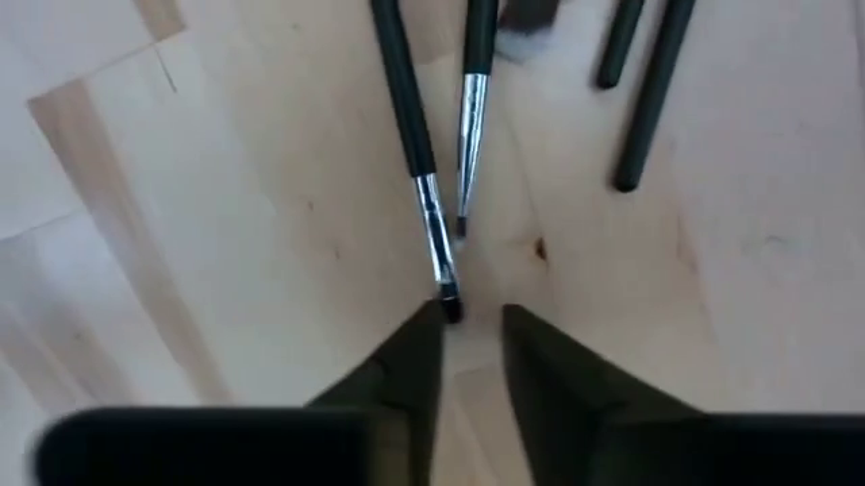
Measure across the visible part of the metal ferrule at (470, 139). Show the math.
Physical size ≈ 2.8 cm
Endpoints: (464, 217), (476, 74)
Apparent size = sqrt((476 - 464)^2 + (217 - 74)^2) = 144 px
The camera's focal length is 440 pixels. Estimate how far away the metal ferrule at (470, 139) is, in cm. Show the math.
Distance from the camera = focal length * physical size / apparent size = 440 * 2.8 / 144 = 8.6 cm
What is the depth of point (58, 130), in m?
0.09
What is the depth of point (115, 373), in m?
0.11
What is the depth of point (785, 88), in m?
0.08
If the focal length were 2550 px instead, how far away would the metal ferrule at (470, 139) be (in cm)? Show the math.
Distance from the camera = focal length * physical size / apparent size = 2550 * 2.8 / 144 = 49.6 cm
